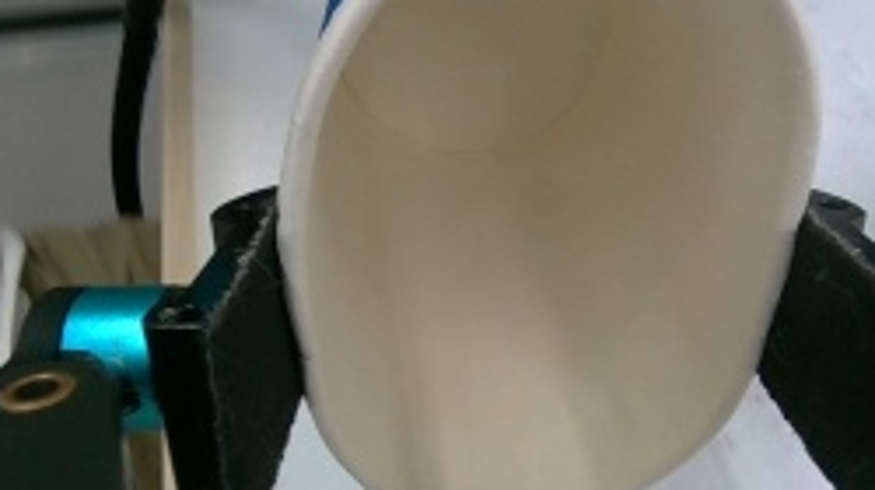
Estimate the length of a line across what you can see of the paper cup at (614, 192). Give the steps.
Actual span ≈ 6.4 cm
Edge pixels: (281, 192), (806, 192)
Apparent span = 806 − 281 = 525 px
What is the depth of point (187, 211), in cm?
31.2
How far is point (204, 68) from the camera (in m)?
0.368
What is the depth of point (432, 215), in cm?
15.5
